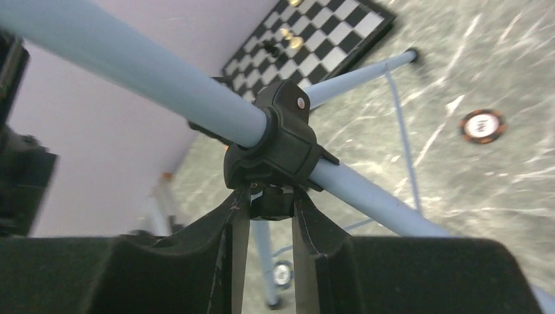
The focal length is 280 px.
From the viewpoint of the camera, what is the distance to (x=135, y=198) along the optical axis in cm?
74.2

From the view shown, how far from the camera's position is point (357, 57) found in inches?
17.37

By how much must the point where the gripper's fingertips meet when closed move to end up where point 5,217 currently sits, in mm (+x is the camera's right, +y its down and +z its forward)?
(-195, 26, 55)

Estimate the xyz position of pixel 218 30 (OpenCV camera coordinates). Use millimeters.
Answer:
(-153, -298, 672)

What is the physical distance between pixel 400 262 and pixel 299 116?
0.11 metres

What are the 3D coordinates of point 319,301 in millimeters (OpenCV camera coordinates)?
(7, 29, 55)

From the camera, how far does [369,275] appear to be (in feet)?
0.10

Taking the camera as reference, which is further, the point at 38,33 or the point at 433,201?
the point at 433,201

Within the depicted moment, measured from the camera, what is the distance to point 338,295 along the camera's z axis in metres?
0.04

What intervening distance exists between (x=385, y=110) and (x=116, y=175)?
633 mm

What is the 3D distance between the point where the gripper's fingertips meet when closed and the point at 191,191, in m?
0.54

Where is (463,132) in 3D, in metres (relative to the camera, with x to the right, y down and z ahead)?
(0.199, -0.026, 0.310)

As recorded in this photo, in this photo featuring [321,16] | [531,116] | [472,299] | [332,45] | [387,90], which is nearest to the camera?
[472,299]

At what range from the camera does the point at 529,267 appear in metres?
0.24

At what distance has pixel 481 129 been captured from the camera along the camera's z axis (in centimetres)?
29.9

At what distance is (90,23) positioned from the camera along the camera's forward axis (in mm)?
76

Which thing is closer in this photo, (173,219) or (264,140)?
(264,140)

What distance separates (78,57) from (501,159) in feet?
1.12

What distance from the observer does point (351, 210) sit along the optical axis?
36.9 centimetres

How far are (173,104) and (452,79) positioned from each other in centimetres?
35.1

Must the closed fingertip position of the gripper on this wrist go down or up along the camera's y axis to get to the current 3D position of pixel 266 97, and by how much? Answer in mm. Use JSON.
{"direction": "up", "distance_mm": 47}

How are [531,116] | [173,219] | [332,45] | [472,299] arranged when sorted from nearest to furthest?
[472,299], [531,116], [332,45], [173,219]

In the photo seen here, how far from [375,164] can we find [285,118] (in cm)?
27.7

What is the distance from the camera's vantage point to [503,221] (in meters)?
0.26

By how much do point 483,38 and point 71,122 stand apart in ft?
2.40

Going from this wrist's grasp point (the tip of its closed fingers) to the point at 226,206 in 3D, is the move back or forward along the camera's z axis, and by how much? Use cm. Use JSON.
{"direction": "back", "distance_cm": 3.9}

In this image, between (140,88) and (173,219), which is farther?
(173,219)
